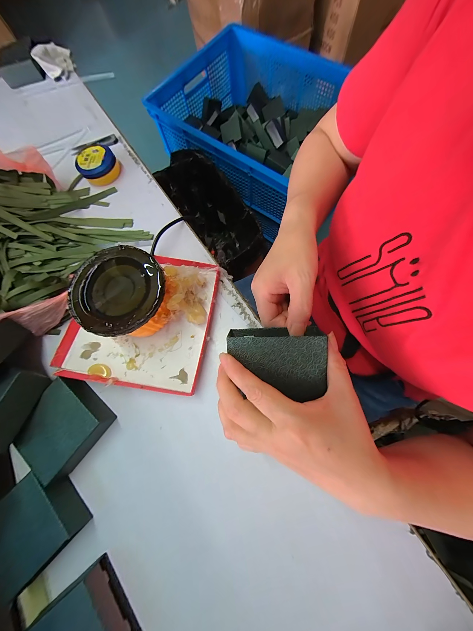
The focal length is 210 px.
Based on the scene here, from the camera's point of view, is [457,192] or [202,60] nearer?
[457,192]

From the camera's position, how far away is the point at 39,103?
19.12 inches

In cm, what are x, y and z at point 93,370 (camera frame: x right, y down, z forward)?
(-20.3, 7.8, 29.4)

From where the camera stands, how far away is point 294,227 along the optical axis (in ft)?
0.72

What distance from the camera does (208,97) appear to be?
97.5 centimetres

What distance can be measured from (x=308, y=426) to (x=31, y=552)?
342mm

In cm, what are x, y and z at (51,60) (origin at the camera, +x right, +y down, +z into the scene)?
(-44.2, -60.8, 49.4)

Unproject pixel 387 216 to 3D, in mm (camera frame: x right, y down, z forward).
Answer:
(141, -92, 194)

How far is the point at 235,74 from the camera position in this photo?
38.83 inches

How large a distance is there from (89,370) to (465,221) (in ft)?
1.39

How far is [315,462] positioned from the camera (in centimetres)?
16.0

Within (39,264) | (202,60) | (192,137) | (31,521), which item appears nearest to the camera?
(31,521)

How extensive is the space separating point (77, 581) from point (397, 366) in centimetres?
44.8

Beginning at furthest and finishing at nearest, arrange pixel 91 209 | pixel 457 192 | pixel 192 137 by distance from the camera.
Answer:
pixel 192 137 > pixel 91 209 > pixel 457 192

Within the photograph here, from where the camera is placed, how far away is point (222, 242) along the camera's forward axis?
1046mm

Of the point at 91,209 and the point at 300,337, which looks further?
the point at 91,209

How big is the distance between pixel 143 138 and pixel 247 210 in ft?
2.41

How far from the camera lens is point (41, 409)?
0.891ft

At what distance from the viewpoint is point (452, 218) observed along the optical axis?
5.97 inches

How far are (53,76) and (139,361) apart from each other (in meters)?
0.74

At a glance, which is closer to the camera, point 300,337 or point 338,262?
point 300,337

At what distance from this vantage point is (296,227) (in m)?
0.22

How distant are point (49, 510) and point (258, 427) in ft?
0.91
